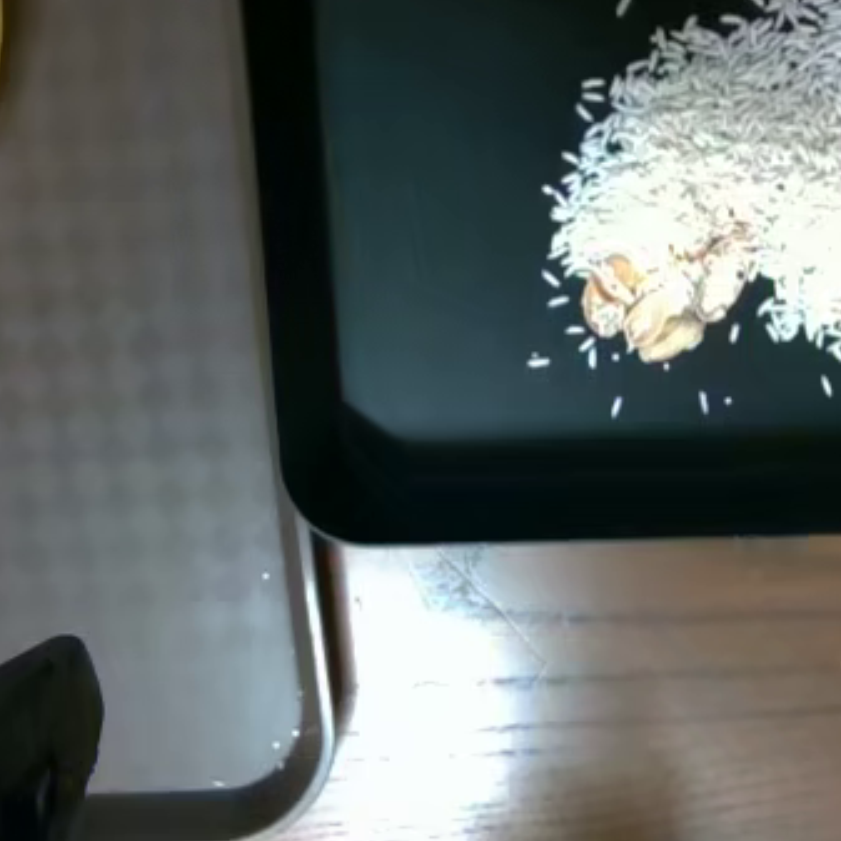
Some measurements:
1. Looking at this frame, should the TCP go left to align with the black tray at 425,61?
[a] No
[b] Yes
b
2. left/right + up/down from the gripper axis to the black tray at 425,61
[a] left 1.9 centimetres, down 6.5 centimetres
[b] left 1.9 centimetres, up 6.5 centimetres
b
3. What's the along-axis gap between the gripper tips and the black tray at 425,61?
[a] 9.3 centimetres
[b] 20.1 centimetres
b
